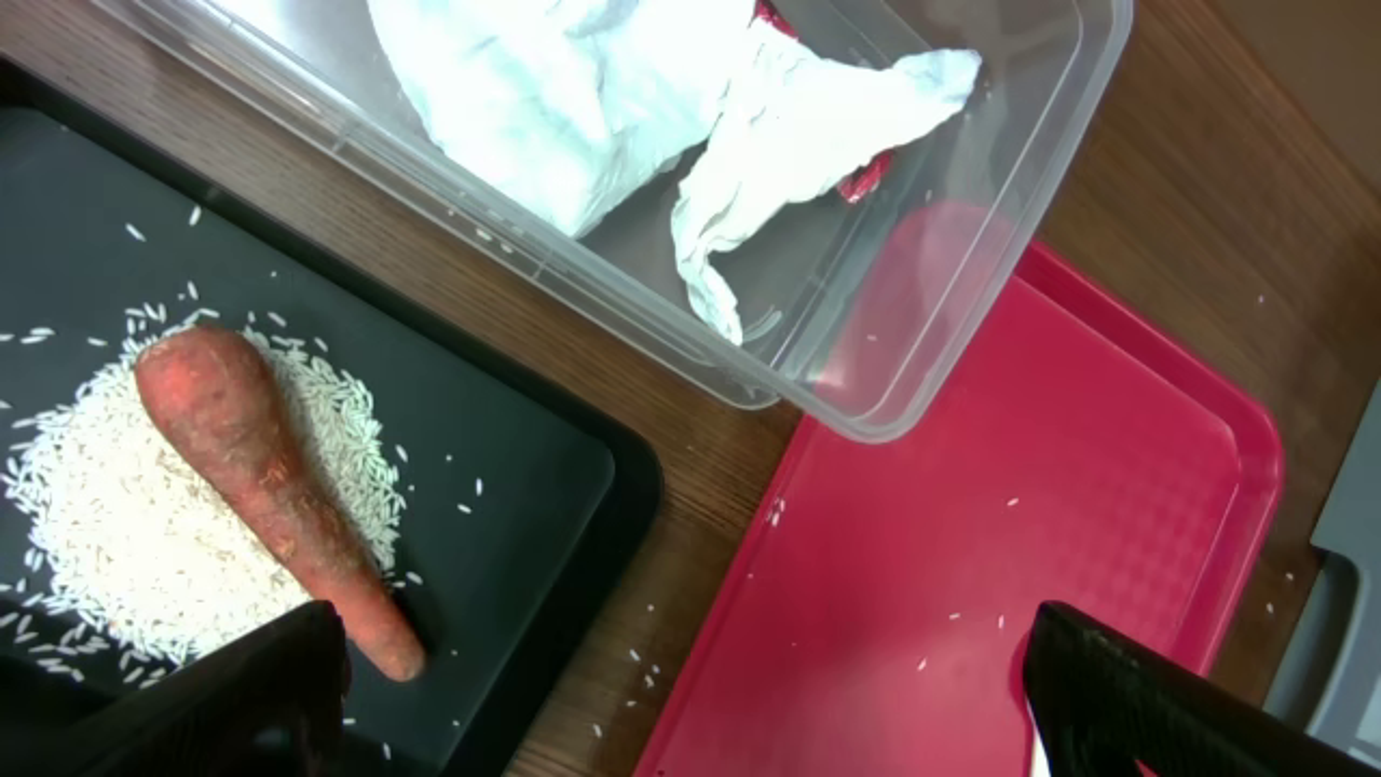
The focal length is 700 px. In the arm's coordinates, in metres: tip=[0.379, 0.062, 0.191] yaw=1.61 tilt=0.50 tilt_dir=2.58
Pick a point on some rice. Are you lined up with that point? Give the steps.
Rice: pixel (169, 579)
Spot straight below the gripper: (543, 449)
Offset right in the image ~ -0.132 m
Offset up in the image ~ -0.043 m
Image right, in the arm's axes = (cos(yaw), sin(yaw)) = (cos(1.61), sin(1.61)) = (-0.039, 0.999)
Image up, in the arm's axes = (-sin(yaw), cos(yaw)) = (-0.999, -0.039)
Move = offset right * image right + offset up * image up = -0.132 * (-0.039, 0.999) + (-0.043) * (-0.999, -0.039) = (0.048, -0.130) m
New position = tip + move = (0.379, 0.062) + (0.048, -0.130) = (0.427, -0.068) m
Distance to move = sqrt(0.048**2 + (-0.130)**2) = 0.139 m
Lined up (within 0.02 m)? 0.139 >= 0.02, so no
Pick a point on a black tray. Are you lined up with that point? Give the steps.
Black tray: pixel (521, 562)
Spot straight below the gripper: (543, 449)
Offset right in the image ~ -0.009 m
Offset up in the image ~ -0.047 m
Image right, in the arm's axes = (cos(yaw), sin(yaw)) = (cos(1.61), sin(1.61)) = (-0.039, 0.999)
Image up, in the arm's axes = (-sin(yaw), cos(yaw)) = (-0.999, -0.039)
Move = offset right * image right + offset up * image up = -0.009 * (-0.039, 0.999) + (-0.047) * (-0.999, -0.039) = (0.047, -0.007) m
New position = tip + move = (0.379, 0.062) + (0.047, -0.007) = (0.426, 0.055) m
Distance to move = sqrt(0.047**2 + (-0.007)**2) = 0.048 m
Lined up (within 0.02 m)? 0.048 >= 0.02, so no
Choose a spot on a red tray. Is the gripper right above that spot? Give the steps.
Red tray: pixel (1075, 486)
Spot straight below the gripper: (543, 449)
Offset right in the image ~ 0.279 m
Offset up in the image ~ -0.029 m
Image right, in the arm's axes = (cos(yaw), sin(yaw)) = (cos(1.61), sin(1.61)) = (-0.039, 0.999)
Image up, in the arm's axes = (-sin(yaw), cos(yaw)) = (-0.999, -0.039)
Move = offset right * image right + offset up * image up = 0.279 * (-0.039, 0.999) + (-0.029) * (-0.999, -0.039) = (0.018, 0.280) m
New position = tip + move = (0.379, 0.062) + (0.018, 0.280) = (0.397, 0.342) m
Distance to move = sqrt(0.018**2 + 0.280**2) = 0.281 m
Lined up (within 0.02 m)? 0.281 >= 0.02, so no
